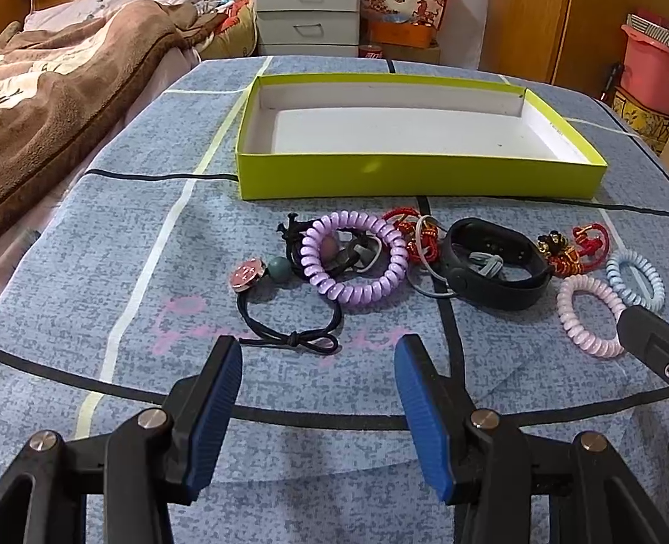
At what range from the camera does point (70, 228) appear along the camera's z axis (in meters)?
0.208

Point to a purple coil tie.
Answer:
(387, 281)

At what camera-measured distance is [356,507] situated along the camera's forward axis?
12.1 centimetres

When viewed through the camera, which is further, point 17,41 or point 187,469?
point 17,41

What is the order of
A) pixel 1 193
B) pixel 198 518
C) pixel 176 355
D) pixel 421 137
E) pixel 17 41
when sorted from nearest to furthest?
pixel 198 518, pixel 176 355, pixel 421 137, pixel 1 193, pixel 17 41

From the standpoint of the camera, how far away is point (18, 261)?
358 millimetres

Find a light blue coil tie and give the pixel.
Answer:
(653, 281)

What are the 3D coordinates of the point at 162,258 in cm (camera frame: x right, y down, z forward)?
(-9.5, -0.7, 20.0)

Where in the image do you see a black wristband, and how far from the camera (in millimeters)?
(493, 295), 176 millimeters

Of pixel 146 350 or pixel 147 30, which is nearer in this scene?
pixel 146 350

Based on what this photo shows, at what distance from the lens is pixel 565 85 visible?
937 millimetres

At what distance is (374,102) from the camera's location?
0.337 m

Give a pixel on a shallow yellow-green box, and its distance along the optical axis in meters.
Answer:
(416, 181), 0.236 meters

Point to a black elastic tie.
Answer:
(291,340)

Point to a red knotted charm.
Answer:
(586,246)

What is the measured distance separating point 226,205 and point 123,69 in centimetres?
60.9

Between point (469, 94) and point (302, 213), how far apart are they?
9.17 inches

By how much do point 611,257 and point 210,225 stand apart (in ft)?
0.869

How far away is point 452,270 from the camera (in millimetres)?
181

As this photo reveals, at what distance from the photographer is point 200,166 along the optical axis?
26.3cm

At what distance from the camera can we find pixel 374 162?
0.223 metres

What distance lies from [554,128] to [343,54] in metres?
1.209

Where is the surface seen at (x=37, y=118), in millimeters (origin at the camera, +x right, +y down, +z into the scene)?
(-509, -256, 474)
